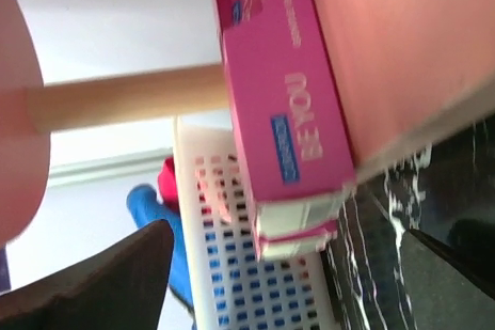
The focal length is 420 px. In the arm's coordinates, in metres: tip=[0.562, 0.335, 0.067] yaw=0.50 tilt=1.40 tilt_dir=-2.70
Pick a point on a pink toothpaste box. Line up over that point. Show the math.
Pink toothpaste box: at (288, 119)
Spot straight below the gripper: (284, 239)
Error right in the image ≈ -0.014 m
Error up in the image ≈ 0.043 m
Image right, in the arm's axes = (cos(yaw), sin(yaw)) = (cos(0.50), sin(0.50)) = (0.878, 0.479)
Image up, in the arm's axes = (-sin(yaw), cos(yaw)) = (-0.479, 0.878)
Move = error right × image right + error up × image up = -0.014 × (0.878, 0.479) + 0.043 × (-0.479, 0.878) = (-0.033, 0.031) m
Target = tip + move = (0.562, 0.335) + (-0.033, 0.031) = (0.529, 0.366) m
Distance to move = √((-0.033)² + 0.031²) = 0.045 m
Lined up before the move (within 0.02 m)? 0.045 ≥ 0.02, so no
